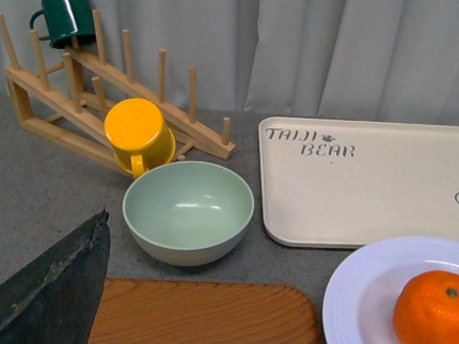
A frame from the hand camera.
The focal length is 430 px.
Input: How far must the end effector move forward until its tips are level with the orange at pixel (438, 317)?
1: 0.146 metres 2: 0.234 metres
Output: 1
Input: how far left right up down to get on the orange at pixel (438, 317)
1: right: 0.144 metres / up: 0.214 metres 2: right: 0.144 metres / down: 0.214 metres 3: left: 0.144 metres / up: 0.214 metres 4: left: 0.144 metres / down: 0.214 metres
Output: 2
